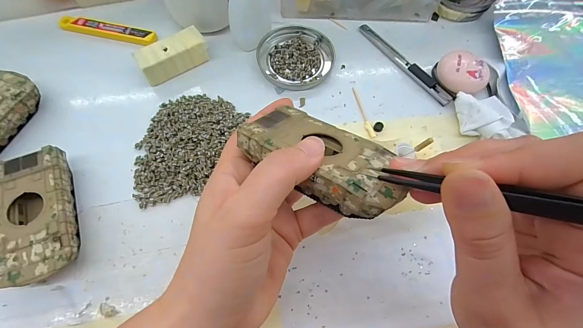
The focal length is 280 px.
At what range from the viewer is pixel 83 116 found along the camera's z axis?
0.870 ft

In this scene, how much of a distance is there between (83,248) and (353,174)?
0.216 meters

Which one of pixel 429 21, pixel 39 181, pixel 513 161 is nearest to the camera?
pixel 513 161

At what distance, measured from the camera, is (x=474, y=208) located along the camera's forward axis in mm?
100

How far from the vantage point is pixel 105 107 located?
272 millimetres

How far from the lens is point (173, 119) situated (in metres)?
0.261

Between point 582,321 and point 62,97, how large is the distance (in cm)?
38.0

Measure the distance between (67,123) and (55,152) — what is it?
49mm

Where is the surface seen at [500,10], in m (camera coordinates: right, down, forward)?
(0.231, -0.169, 0.313)

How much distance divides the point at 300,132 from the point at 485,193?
0.102 metres

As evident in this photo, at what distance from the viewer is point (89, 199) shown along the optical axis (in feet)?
0.776

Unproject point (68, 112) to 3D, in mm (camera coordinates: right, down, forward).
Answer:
(-208, -48, 265)

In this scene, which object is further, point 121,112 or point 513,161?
point 121,112

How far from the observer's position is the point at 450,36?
12.86 inches

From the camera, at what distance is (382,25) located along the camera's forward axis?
1.061 feet

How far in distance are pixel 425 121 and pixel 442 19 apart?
0.487 feet

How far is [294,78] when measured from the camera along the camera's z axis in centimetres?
29.1

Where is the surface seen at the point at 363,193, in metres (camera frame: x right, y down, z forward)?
(0.034, 0.014, 0.136)

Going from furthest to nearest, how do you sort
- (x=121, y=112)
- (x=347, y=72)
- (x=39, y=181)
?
1. (x=347, y=72)
2. (x=121, y=112)
3. (x=39, y=181)

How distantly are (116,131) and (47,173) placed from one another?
0.063 metres

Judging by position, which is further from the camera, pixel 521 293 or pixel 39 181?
pixel 39 181

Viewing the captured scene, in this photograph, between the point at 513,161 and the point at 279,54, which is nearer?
the point at 513,161

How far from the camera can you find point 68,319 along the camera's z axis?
20.2 centimetres
